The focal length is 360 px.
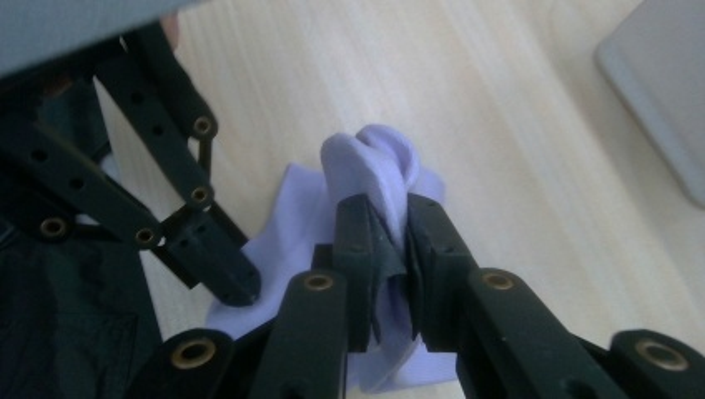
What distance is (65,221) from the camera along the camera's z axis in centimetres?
9.7

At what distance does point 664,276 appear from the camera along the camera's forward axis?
173 mm

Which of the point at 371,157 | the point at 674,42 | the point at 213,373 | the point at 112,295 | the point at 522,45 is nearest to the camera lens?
the point at 213,373

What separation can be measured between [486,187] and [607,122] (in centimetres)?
8.0

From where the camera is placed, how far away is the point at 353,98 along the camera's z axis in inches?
7.39

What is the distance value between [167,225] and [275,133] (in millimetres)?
76

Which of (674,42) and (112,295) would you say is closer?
(674,42)

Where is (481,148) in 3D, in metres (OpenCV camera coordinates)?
(0.066, -0.026, 0.184)

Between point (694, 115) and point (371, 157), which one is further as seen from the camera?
point (694, 115)

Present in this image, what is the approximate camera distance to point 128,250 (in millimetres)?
239

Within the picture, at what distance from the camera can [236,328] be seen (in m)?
0.131

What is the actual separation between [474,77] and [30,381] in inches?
12.15

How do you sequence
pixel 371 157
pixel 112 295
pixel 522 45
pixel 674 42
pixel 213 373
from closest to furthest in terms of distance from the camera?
1. pixel 213 373
2. pixel 371 157
3. pixel 674 42
4. pixel 522 45
5. pixel 112 295

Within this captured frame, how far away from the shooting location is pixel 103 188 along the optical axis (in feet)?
0.317

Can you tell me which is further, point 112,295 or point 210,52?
point 112,295

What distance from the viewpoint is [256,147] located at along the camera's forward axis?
178 millimetres

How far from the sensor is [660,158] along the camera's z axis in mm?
189

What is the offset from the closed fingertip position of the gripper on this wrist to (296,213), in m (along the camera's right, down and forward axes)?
(-0.034, 0.000, 0.053)

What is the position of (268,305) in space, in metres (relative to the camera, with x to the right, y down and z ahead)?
(-0.032, 0.041, 0.138)

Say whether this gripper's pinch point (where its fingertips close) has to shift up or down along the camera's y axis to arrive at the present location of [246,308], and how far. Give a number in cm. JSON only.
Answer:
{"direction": "down", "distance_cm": 3.5}

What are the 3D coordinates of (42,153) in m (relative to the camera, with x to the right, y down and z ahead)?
(-0.078, -0.011, 0.090)

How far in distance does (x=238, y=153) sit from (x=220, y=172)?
1.2 centimetres

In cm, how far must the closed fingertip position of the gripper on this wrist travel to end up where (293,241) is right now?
6.0

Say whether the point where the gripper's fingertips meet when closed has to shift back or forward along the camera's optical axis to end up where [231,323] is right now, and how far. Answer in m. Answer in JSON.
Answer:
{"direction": "forward", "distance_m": 0.020}

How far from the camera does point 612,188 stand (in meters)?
0.183

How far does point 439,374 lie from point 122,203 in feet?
0.433

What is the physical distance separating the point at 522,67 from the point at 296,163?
0.442 ft
